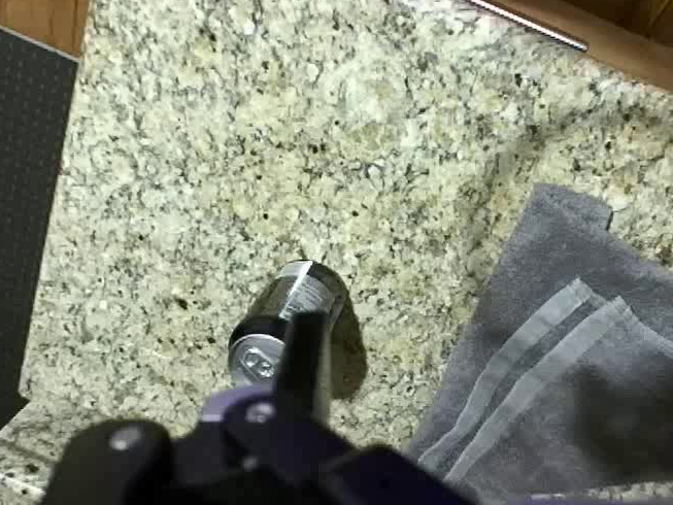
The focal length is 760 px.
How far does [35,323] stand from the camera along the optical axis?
28.55 inches

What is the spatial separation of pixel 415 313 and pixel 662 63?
277 millimetres

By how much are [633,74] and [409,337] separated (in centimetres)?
27.3

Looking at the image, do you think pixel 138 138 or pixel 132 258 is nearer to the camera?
pixel 138 138

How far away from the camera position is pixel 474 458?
2.125 feet

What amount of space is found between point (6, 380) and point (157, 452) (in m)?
2.008

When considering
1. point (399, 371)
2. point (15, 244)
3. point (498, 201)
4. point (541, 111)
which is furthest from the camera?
point (15, 244)

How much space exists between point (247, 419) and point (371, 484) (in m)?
0.029

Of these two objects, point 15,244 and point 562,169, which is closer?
point 562,169

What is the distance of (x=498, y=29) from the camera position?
525 millimetres

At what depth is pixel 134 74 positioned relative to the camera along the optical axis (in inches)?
23.66

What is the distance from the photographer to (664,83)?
532 mm

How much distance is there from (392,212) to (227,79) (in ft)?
0.529

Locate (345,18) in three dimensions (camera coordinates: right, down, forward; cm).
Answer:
(0.7, -16.8, 54.5)

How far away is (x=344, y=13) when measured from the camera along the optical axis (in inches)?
21.40

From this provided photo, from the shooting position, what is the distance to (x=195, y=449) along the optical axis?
116 millimetres

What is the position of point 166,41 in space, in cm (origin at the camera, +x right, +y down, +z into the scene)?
(-12.7, -15.8, 58.4)

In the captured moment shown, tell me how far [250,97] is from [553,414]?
35.3 centimetres

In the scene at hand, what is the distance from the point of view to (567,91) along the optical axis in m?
0.527

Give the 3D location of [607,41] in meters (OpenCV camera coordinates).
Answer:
(0.206, -0.160, 0.563)

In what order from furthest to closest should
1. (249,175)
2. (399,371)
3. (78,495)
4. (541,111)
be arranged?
(399,371)
(249,175)
(541,111)
(78,495)

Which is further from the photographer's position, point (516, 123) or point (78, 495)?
point (516, 123)

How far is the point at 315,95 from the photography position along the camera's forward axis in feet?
1.880
